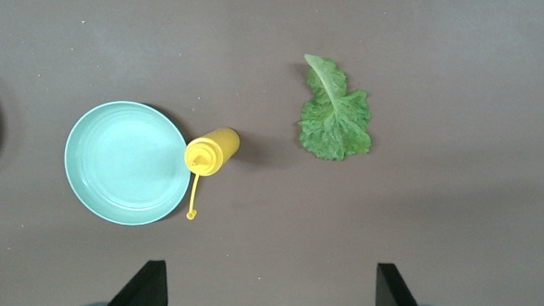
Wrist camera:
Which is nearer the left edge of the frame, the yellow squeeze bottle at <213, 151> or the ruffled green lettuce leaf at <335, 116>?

the yellow squeeze bottle

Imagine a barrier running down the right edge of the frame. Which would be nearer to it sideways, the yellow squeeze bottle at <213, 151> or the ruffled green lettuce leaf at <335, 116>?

the ruffled green lettuce leaf

